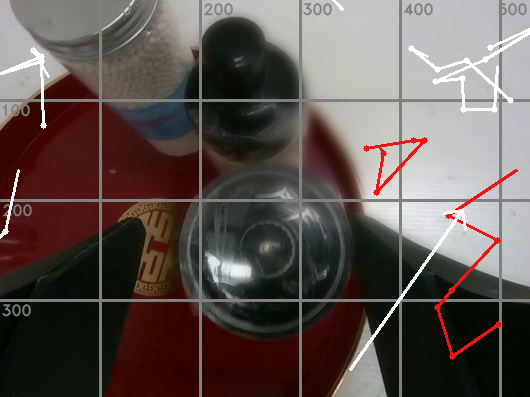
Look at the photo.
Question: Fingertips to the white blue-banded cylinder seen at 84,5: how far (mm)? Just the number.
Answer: 107

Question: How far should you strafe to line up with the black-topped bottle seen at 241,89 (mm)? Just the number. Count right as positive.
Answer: -2

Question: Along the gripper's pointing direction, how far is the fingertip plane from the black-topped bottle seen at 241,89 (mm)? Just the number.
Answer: 45

